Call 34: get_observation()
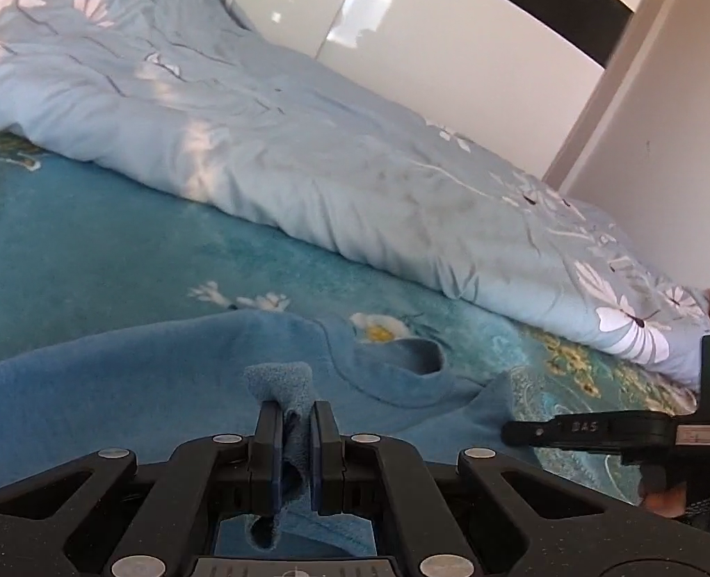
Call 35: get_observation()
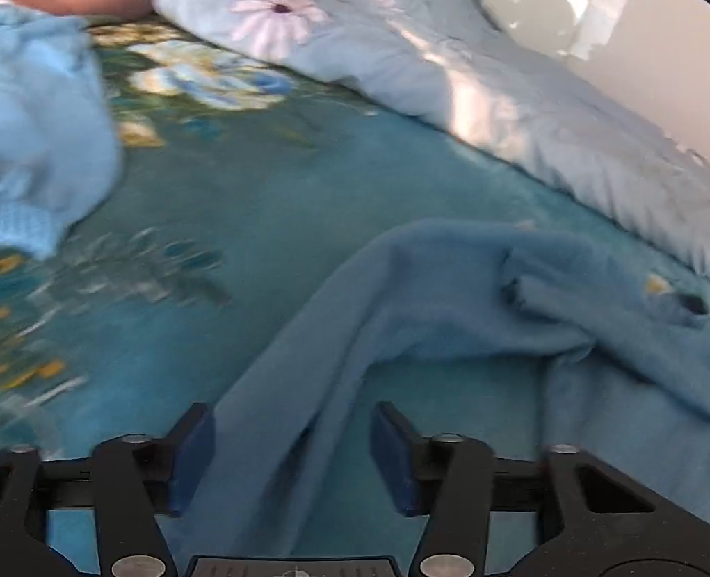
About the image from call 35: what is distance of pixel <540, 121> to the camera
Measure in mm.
The distance between the lens and pixel <540, 121> is 592 millimetres.

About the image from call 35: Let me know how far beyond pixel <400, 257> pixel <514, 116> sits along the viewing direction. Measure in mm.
The range offset of pixel <514, 116> beyond pixel <400, 257> is 302 millimetres.

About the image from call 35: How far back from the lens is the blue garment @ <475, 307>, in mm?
Along the camera's viewing axis, the blue garment @ <475, 307> is 304 millimetres out.

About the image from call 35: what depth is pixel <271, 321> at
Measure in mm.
Seen from the camera, pixel <271, 321> lies at a depth of 259 millimetres.

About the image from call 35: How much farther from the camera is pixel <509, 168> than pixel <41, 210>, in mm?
Subtracting the depth of pixel <41, 210> from that of pixel <509, 168> gives 356 millimetres.

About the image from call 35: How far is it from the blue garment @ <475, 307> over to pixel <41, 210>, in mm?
The real-world distance between the blue garment @ <475, 307> and pixel <41, 210> is approximately 248 millimetres.

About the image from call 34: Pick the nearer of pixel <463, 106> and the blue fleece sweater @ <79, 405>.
Between the blue fleece sweater @ <79, 405> and pixel <463, 106>, the nearer to the camera turns out to be the blue fleece sweater @ <79, 405>.

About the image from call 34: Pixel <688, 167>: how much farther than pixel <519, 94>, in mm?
The front-to-back separation from pixel <519, 94> back to pixel <688, 167> is 669 millimetres.

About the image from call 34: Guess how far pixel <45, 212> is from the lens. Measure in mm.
Looking through the camera, pixel <45, 212> is about 373 millimetres away.

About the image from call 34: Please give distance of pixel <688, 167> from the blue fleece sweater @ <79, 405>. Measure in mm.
The distance of pixel <688, 167> from the blue fleece sweater @ <79, 405> is about 3161 millimetres.

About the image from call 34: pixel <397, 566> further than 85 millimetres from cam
no

